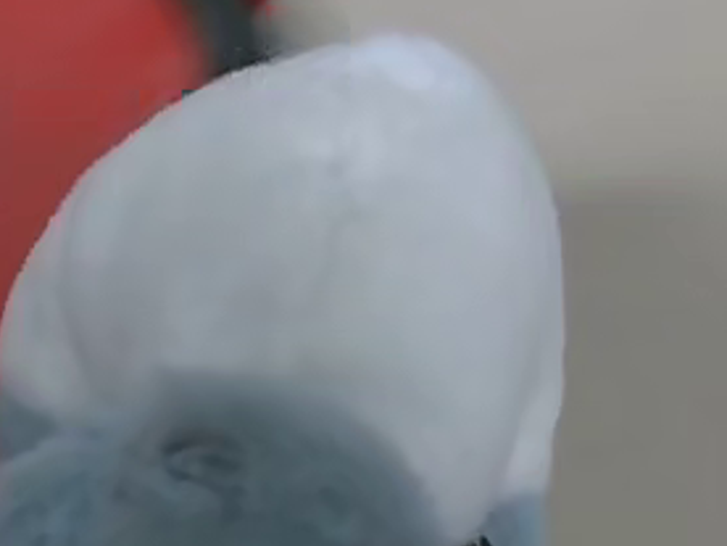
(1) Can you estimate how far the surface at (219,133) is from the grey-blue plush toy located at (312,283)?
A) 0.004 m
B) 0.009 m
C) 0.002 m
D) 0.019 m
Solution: D
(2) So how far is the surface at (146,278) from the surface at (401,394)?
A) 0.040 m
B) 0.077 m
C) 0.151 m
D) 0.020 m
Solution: D
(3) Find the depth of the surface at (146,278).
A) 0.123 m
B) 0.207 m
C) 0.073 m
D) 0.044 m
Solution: C
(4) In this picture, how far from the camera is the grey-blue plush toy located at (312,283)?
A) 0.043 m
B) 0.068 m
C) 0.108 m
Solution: B
